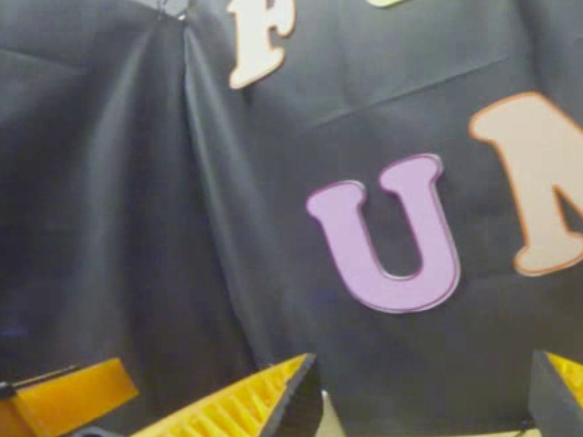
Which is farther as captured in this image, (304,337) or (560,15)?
(304,337)

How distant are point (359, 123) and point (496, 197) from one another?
0.310 m

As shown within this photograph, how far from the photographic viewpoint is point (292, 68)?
2.962ft

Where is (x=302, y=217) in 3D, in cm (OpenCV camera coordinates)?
(2.3, -0.3, 89.0)

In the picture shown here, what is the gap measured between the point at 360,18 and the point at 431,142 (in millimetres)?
346

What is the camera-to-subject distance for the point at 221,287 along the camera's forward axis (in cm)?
99.7

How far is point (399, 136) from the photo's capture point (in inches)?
29.45

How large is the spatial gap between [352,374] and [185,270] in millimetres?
433

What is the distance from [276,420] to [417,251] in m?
0.666

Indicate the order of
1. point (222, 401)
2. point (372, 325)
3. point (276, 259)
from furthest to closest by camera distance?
point (276, 259) → point (372, 325) → point (222, 401)

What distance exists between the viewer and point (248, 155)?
38.57 inches

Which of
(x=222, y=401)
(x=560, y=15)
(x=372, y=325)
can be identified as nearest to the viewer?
(x=222, y=401)

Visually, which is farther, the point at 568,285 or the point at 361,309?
the point at 361,309

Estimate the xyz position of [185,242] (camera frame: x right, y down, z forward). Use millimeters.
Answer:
(-247, 64, 971)

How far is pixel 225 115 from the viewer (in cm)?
100.7

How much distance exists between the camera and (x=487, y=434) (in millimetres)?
681

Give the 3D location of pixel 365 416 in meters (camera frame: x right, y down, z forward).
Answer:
(0.127, 0.486, 0.835)

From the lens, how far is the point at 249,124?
3.234ft

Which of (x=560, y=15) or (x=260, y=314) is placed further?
(x=260, y=314)

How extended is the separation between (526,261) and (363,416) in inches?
20.52

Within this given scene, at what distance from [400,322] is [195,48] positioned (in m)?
0.922

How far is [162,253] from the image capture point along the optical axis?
2.976ft

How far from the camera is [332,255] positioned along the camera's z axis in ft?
2.791
